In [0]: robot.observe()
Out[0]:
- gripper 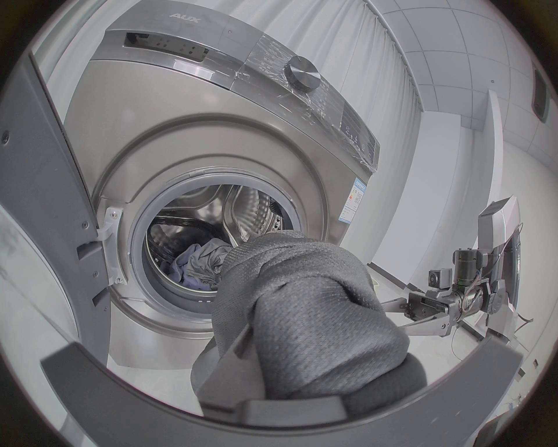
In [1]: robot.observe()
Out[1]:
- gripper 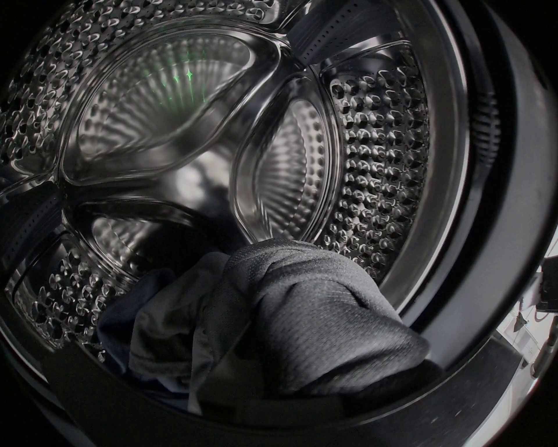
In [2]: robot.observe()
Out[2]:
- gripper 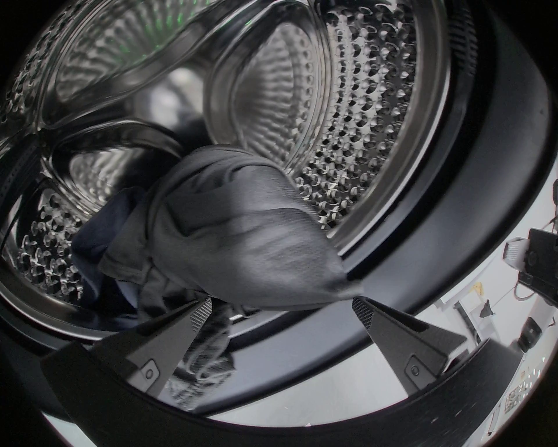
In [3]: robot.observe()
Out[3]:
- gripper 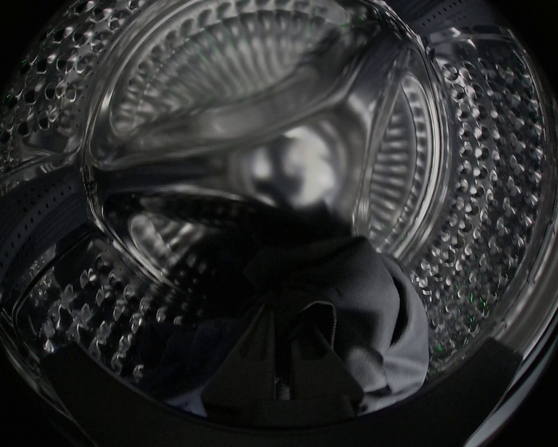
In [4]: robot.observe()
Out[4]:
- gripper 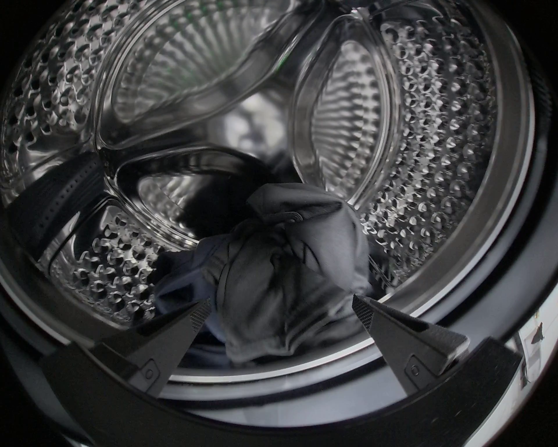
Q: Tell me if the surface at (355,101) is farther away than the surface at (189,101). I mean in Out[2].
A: Yes
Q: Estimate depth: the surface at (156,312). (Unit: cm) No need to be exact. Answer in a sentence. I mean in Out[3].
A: The camera sees the surface at (156,312) at a depth of 15 cm.
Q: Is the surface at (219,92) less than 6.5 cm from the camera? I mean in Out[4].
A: No
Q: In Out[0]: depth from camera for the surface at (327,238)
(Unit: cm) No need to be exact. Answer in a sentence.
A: The distance between the camera and the surface at (327,238) comes out to 36 cm.
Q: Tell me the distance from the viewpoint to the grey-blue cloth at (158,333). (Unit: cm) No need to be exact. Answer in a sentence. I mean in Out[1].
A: Measured from the camera, the grey-blue cloth at (158,333) is 9 cm away.
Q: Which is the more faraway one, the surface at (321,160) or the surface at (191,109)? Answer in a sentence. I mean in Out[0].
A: Depth comparison of the surface at (321,160) and the surface at (191,109): the farther is the surface at (321,160).
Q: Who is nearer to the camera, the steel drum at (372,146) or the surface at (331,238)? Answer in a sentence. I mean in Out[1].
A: Depth-wise, of the steel drum at (372,146) and the surface at (331,238), the nearer is the steel drum at (372,146).
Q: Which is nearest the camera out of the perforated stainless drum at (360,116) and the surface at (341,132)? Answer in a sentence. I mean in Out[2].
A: From the camera's viewpoint, the closer of the perforated stainless drum at (360,116) and the surface at (341,132) is the perforated stainless drum at (360,116).
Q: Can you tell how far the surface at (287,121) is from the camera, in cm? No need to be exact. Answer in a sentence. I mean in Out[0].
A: Judging by eye, the surface at (287,121) is 19 cm from the camera.
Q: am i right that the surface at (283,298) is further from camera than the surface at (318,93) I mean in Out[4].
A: No
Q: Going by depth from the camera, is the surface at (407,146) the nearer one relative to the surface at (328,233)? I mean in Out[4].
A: No
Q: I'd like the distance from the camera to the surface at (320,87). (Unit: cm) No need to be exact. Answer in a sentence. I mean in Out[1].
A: From the lens, the surface at (320,87) is about 21 cm away.
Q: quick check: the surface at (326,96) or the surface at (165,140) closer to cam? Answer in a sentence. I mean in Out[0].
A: Of the two, the surface at (326,96) and the surface at (165,140), the one nearest the camera is the surface at (165,140).
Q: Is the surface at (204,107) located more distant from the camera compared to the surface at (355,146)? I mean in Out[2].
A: No
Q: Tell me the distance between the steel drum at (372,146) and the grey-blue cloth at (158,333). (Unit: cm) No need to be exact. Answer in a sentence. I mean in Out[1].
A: The steel drum at (372,146) and the grey-blue cloth at (158,333) are 35 cm apart.
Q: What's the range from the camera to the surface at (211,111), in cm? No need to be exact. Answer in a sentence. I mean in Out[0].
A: The surface at (211,111) lies at roughly 15 cm from the camera.
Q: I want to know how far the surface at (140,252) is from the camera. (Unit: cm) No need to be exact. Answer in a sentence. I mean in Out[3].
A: Seen from the camera, the surface at (140,252) lies at a depth of 15 cm.
